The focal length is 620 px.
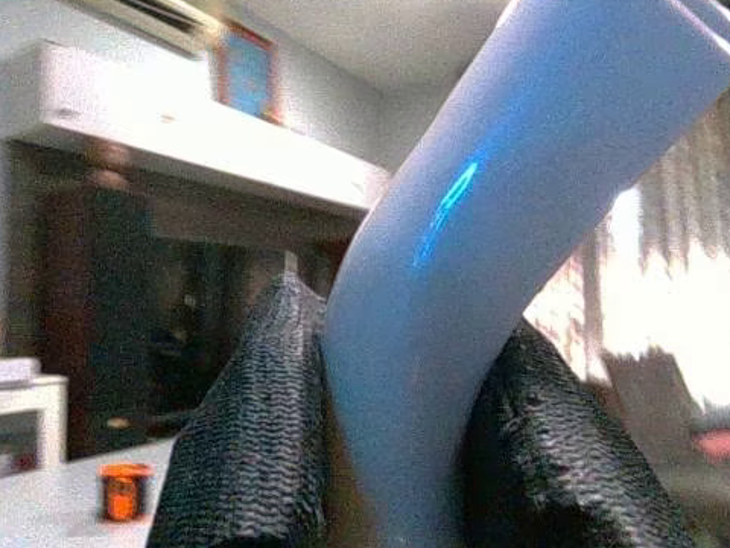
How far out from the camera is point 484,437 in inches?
2.84

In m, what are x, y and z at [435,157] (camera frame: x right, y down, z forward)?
(0.009, -0.014, 0.075)

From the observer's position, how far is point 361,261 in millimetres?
77

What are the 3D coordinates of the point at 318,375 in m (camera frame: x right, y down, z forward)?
(-0.006, 0.012, 0.076)

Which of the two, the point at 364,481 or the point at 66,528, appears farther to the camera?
the point at 66,528

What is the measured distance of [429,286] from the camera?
0.232ft

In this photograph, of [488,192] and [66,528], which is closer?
[488,192]

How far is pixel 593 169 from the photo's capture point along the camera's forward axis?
2.84 inches

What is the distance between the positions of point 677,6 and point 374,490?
6.4 centimetres

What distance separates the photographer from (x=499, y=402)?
0.238ft

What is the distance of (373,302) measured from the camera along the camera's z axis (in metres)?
0.074

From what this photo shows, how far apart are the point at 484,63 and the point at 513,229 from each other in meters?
0.022

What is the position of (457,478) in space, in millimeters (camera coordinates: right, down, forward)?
(11, 24, 75)

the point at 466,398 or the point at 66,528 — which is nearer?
the point at 466,398

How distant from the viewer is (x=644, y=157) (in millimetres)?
74

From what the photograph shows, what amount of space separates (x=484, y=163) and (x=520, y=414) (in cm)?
2.8

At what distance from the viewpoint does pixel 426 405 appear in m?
0.072

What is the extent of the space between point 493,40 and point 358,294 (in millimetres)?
37

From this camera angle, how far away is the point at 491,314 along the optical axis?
0.238ft

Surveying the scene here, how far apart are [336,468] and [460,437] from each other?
1.5cm
